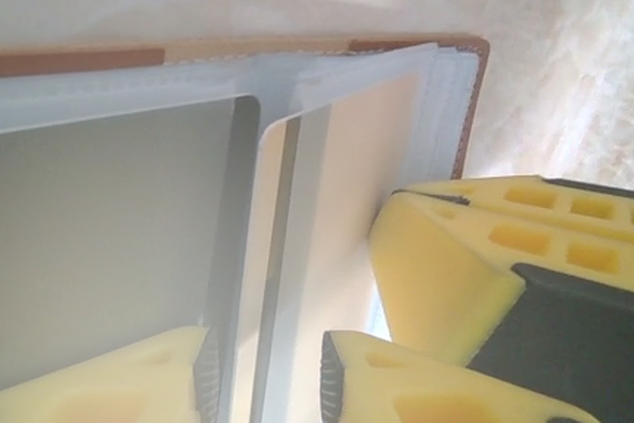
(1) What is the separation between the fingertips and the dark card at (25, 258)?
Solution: 4.5 cm
